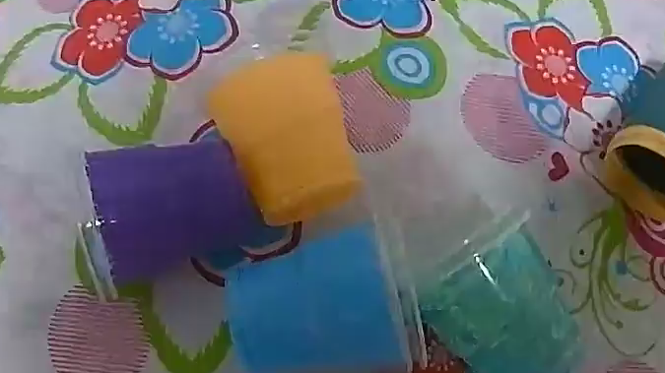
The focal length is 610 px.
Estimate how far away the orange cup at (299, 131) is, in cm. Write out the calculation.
Real span ≈ 5.8 cm
Opposite edges: (237, 163), (341, 111)
Span in pixels = √((341 - 237)² + (163 - 111)²) = 116 px
Distance from the camera = focal length · real span / span in pixels = 610 · 5.8 / 116 = 30.5 cm
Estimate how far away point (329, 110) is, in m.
0.30
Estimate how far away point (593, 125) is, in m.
0.37
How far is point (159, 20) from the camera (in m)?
0.38
